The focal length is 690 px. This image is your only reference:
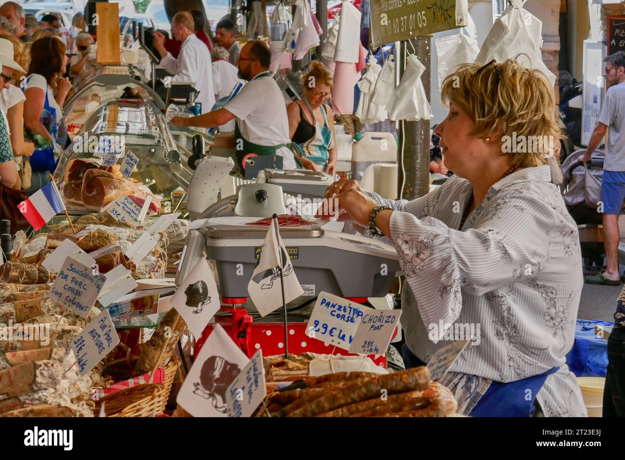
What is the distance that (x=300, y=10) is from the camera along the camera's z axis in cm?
686

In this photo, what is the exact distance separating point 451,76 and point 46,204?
5.00 feet

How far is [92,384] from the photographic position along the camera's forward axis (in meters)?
1.85

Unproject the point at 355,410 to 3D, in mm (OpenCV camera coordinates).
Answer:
(79, 334, 1282)

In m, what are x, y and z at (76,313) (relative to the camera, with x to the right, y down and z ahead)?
(-0.67, 0.24, 1.96)

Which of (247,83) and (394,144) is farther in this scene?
(394,144)

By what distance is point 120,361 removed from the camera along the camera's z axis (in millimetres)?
2059

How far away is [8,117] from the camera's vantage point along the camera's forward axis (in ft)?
16.2

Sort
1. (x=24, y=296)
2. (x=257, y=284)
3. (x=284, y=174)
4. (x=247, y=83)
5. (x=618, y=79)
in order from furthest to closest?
1. (x=618, y=79)
2. (x=247, y=83)
3. (x=284, y=174)
4. (x=24, y=296)
5. (x=257, y=284)

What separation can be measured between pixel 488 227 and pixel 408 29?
6.19ft

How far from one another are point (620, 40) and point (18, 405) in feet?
22.2

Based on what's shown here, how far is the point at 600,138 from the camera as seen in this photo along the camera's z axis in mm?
6613

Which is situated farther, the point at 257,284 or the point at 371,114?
the point at 371,114

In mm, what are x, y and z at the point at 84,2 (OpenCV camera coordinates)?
(-3090, -3083, 9391)

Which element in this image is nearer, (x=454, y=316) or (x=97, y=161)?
(x=454, y=316)

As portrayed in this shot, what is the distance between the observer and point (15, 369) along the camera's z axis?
1604mm

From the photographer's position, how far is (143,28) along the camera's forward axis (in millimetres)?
9352

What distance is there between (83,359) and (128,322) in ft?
1.88

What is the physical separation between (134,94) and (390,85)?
2.24 meters

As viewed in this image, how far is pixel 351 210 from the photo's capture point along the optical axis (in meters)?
2.10

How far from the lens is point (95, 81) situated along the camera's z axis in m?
4.86

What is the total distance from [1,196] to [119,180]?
144cm
